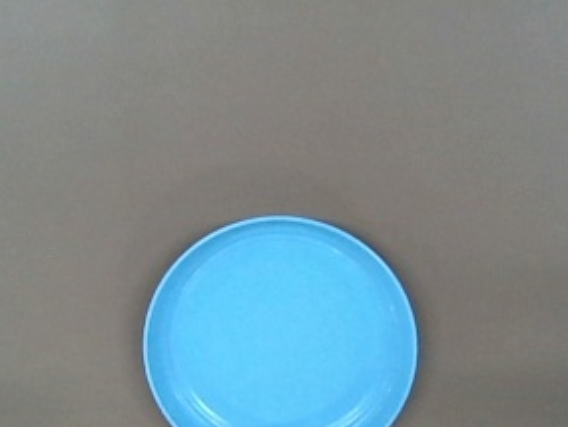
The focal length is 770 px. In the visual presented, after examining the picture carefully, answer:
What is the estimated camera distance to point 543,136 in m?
0.55

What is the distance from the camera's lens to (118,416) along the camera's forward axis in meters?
0.59

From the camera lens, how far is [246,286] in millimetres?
569

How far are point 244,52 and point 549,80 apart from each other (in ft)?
0.70

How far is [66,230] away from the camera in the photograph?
0.57 m

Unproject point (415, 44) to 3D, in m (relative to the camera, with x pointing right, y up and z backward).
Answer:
(0.090, 0.115, -0.545)

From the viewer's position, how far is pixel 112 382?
0.59 m

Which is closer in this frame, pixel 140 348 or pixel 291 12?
pixel 291 12

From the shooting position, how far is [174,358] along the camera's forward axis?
57.5cm

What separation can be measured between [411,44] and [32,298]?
13.08 inches

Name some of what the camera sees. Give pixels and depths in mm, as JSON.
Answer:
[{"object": "blue plate", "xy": [278, 348], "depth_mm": 576}]

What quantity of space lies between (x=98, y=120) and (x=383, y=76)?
20.4 centimetres

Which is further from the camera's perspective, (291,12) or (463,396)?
(463,396)

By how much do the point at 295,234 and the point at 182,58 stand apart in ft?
0.48

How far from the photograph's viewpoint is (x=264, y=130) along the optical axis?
1.822 ft

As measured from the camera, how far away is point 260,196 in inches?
22.18

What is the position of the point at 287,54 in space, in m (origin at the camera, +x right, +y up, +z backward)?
(0.002, 0.109, -0.547)
